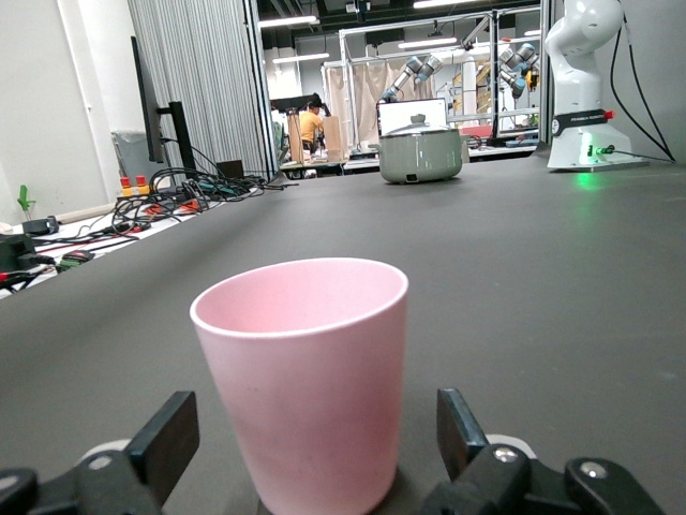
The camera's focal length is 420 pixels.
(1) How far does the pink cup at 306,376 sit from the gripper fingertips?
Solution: 5.6 cm
